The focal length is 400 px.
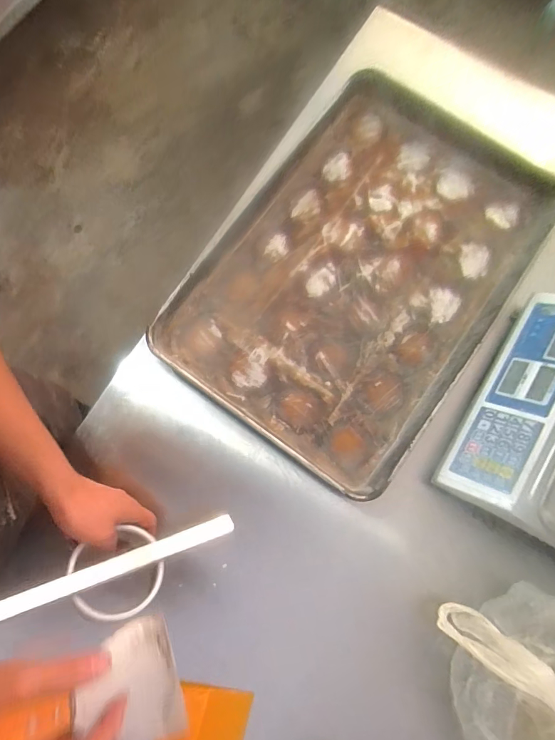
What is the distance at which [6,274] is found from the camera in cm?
146.9

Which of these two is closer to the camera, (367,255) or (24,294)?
(367,255)

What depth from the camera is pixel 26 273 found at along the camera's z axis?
151.7 centimetres

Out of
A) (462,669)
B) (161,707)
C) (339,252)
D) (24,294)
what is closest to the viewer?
(161,707)

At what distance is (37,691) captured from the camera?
0.282 m

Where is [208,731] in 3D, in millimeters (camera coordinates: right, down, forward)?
(-88, 462, 470)

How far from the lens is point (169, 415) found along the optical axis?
64.2cm

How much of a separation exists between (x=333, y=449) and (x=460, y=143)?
0.578m

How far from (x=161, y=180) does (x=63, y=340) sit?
2.362 ft

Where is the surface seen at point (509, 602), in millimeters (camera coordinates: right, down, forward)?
(295, 298, 518)

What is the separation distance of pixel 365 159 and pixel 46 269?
1.304 meters

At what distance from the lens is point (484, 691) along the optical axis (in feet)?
1.570

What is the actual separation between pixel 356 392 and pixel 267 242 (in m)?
0.281

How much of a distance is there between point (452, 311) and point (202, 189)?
4.111ft

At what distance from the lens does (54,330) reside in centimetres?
148.6

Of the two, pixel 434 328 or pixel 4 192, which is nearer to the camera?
pixel 434 328

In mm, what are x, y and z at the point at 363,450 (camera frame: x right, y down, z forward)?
(126, 122, 602)

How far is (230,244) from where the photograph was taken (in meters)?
0.677

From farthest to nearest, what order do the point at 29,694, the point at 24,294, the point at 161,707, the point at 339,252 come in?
the point at 24,294 → the point at 339,252 → the point at 161,707 → the point at 29,694

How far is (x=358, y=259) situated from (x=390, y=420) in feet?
0.868

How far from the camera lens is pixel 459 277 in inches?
27.18

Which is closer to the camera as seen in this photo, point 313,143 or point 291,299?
point 291,299

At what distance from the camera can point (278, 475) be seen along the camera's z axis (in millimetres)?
651
